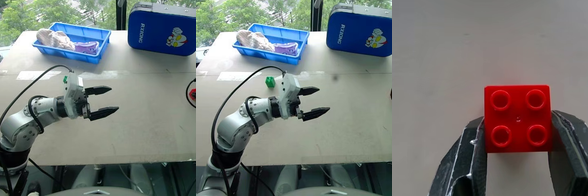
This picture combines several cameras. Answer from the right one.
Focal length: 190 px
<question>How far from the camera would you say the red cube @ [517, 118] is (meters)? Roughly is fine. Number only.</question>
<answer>0.08</answer>
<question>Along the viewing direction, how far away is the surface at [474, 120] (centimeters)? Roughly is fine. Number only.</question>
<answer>9</answer>
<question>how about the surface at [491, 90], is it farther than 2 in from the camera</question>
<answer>Yes.</answer>
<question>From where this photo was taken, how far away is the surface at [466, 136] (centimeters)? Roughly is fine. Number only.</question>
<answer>7</answer>
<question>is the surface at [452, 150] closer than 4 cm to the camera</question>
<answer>No.</answer>
